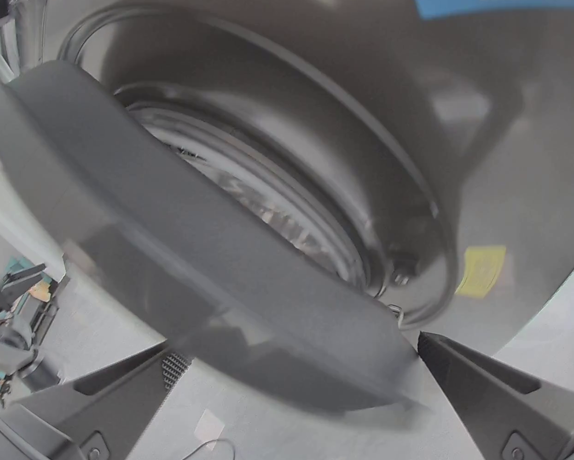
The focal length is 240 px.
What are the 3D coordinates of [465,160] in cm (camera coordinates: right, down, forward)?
(5.6, -2.1, 6.2)

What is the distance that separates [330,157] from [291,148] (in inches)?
0.75

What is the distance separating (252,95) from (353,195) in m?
0.063

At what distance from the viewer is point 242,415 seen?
0.559 metres

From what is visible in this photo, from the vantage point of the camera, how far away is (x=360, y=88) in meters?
0.062

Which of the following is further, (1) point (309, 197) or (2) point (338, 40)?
(1) point (309, 197)

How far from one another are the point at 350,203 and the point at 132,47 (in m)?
0.134

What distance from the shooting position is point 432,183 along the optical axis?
0.251 feet

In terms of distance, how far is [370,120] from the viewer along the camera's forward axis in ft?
0.232

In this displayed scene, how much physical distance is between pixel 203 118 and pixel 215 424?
78.4 cm

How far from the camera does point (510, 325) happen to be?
12.9cm

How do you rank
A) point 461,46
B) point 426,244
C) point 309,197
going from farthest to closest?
point 309,197, point 426,244, point 461,46

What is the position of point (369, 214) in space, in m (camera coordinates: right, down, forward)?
(0.040, -0.008, 0.113)

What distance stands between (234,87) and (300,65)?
34mm

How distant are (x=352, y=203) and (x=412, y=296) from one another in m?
0.100

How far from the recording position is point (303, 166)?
11.2 centimetres

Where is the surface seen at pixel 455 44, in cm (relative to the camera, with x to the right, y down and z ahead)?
(3.8, -4.2, 3.8)

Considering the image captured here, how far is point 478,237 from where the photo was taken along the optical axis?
8.4 centimetres

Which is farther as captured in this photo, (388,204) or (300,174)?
(300,174)

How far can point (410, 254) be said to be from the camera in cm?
12.2

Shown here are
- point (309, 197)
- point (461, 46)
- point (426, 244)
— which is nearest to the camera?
point (461, 46)

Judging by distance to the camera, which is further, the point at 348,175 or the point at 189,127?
the point at 189,127

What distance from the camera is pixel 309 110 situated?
0.265 feet
